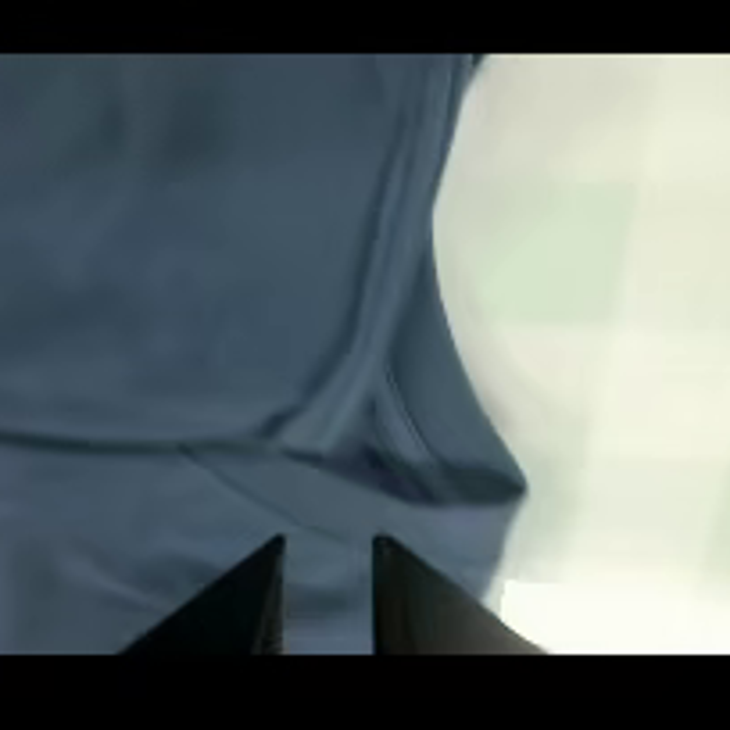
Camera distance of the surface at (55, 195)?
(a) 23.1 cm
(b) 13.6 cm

(a)

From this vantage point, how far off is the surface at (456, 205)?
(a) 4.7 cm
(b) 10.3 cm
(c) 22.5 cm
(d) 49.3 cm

(c)

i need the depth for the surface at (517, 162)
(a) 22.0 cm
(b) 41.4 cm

(a)

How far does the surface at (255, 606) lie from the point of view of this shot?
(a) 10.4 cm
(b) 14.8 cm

(b)

